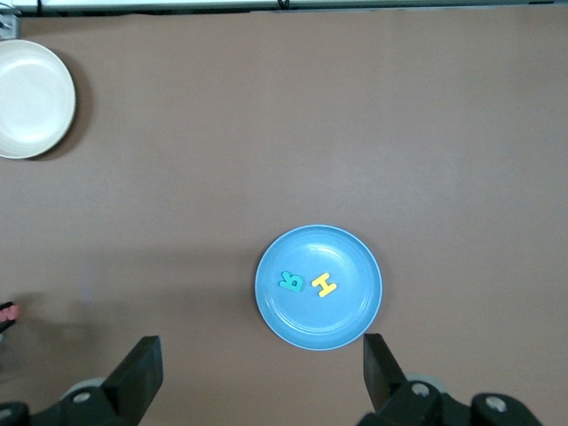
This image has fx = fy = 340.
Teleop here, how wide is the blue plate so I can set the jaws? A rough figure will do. 8 inches
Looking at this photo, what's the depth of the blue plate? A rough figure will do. 22 inches
